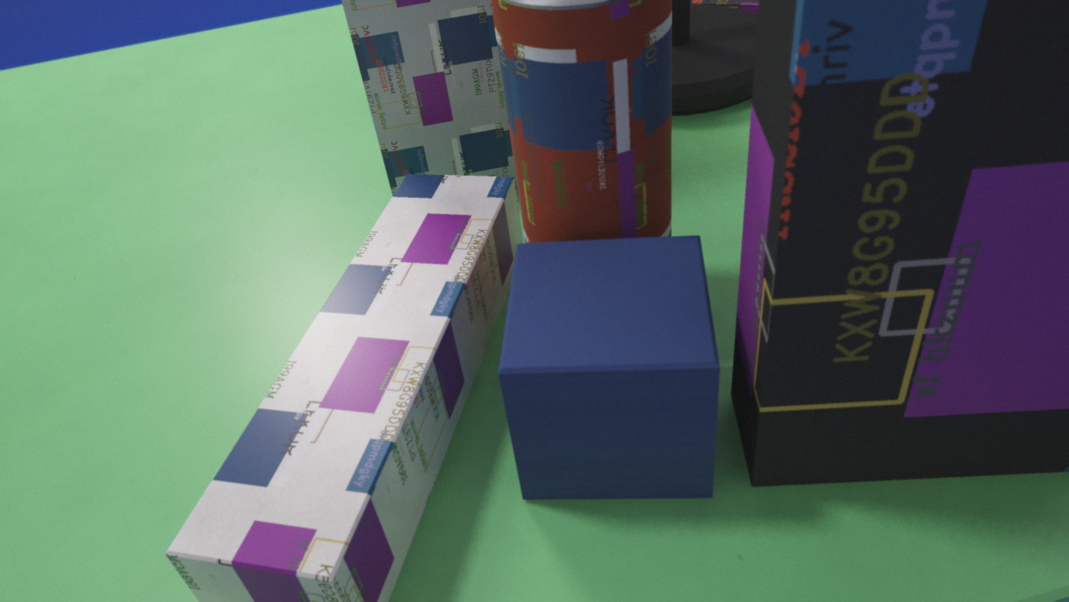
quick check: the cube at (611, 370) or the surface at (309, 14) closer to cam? the cube at (611, 370)
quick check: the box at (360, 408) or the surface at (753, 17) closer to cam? the box at (360, 408)
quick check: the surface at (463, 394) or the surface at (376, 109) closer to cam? the surface at (463, 394)
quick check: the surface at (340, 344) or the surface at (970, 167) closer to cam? the surface at (970, 167)
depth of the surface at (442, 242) approximately 0.297 metres
